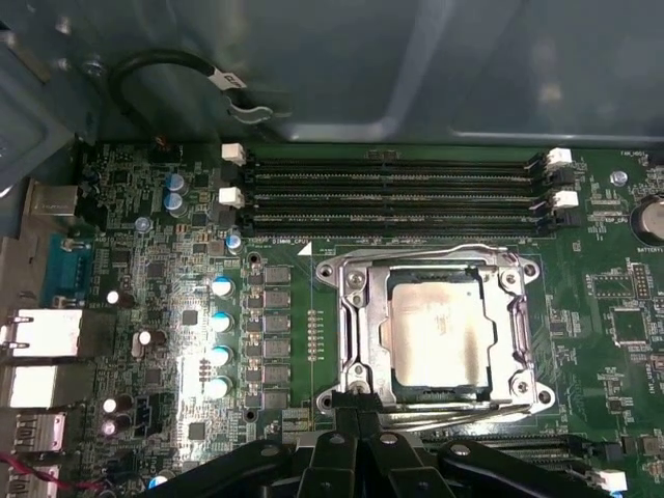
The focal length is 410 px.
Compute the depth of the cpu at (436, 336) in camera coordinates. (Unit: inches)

Depth: 6.9 in.

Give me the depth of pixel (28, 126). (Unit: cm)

The depth is 12.6 cm.

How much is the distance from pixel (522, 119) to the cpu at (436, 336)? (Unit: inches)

Best guess: 4.2 in.

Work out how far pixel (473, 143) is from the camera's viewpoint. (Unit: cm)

The depth is 20.4 cm.

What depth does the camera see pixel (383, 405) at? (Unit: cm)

Roughly 16.9 cm.

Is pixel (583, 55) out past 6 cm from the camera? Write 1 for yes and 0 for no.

1

